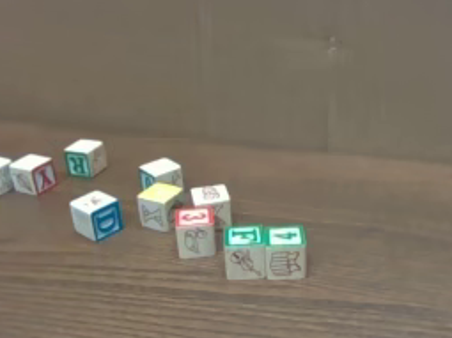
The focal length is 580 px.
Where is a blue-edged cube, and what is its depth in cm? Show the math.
Pixel: (96, 209)
Opposite edges: (73, 221), (119, 210)
Apparent size = √((119 − 73)² + (221 − 210)²) = 47 px
True size ≈ 4.1 cm
Depth = focal length × true size ÷ apparent size = 580 × 4.1 ÷ 47 = 50.6 cm
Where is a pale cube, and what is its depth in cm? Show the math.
Pixel: (194, 220)
Opposite edges: (193, 208), (197, 257)
Apparent size = √((197 − 193)² + (257 − 208)²) = 49 px
True size ≈ 4.0 cm
Depth = focal length × true size ÷ apparent size = 580 × 4.0 ÷ 49 = 47.3 cm
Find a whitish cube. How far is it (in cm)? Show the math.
Pixel: (245, 238)
Opposite edges: (244, 227), (244, 278)
Apparent size = 278 − 227 = 51 px
True size ≈ 3.9 cm
Depth = focal length × true size ÷ apparent size = 580 × 3.9 ÷ 51 = 44.4 cm
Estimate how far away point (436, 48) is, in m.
0.555
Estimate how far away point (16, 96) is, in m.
0.767
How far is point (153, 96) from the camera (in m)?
0.691
